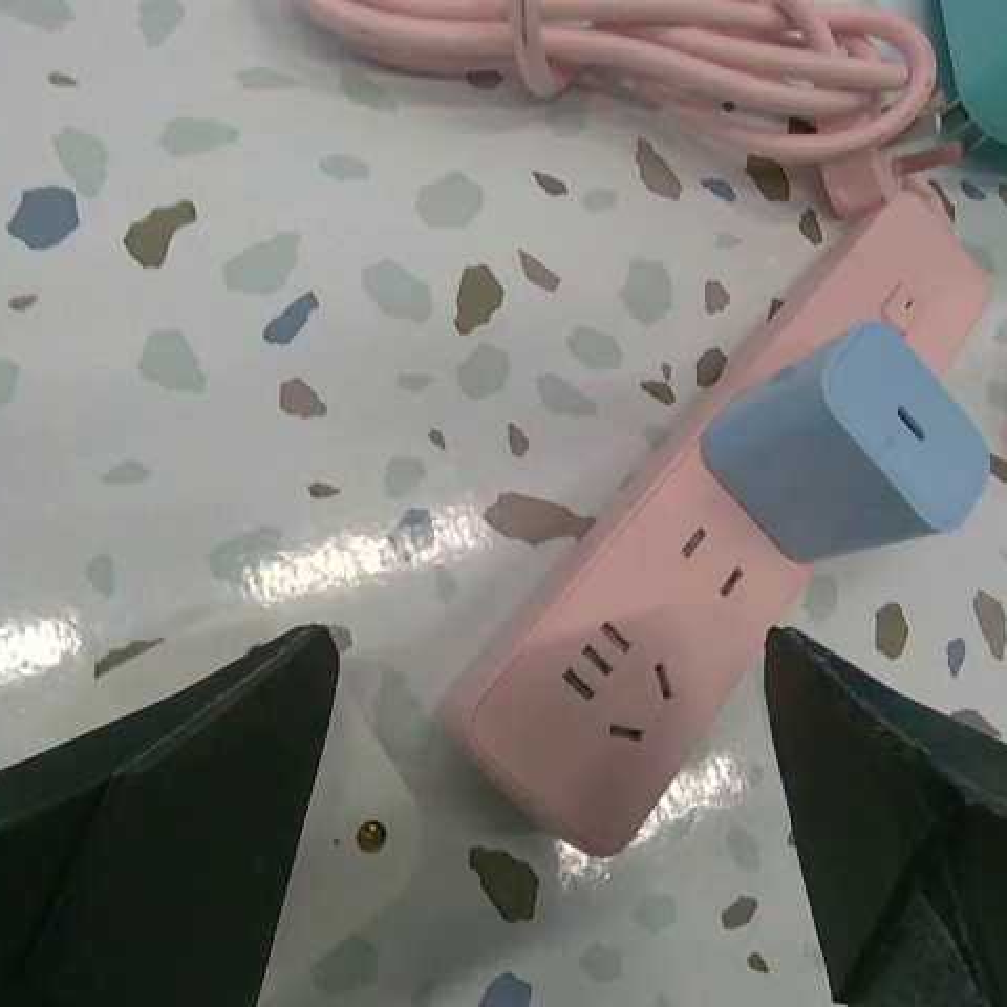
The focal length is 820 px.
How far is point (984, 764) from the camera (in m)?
0.09
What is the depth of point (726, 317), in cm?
23.7
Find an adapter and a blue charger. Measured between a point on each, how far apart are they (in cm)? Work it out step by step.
Adapter: at (601, 687), depth: about 16.5 cm
Blue charger: at (846, 452), depth: about 15.5 cm
Difference in the image plane: about 6.6 cm
Depth difference = 16.5 - 15.5 = 1.0 cm
Distance = sqrt(difference in the image plane^2 + depth difference^2) = sqrt(6.6^2 + 1.0^2) = 6.7 cm
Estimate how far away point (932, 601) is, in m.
0.24
